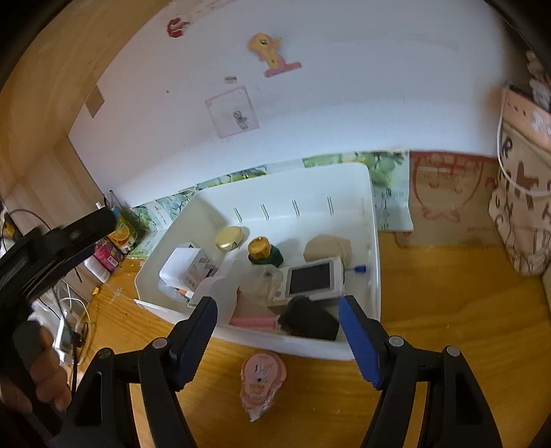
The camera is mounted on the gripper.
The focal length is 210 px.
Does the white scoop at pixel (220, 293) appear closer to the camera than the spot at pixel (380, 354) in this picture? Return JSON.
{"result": false}
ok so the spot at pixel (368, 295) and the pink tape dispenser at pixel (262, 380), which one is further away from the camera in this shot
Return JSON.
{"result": "spot at pixel (368, 295)"}
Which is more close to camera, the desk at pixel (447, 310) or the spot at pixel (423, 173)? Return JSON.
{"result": "desk at pixel (447, 310)"}
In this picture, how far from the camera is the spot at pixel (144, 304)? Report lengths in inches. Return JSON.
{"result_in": 8.7}
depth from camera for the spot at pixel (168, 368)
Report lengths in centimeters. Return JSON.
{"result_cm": 6.3}
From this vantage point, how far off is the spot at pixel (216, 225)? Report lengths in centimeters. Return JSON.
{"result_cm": 42.7}
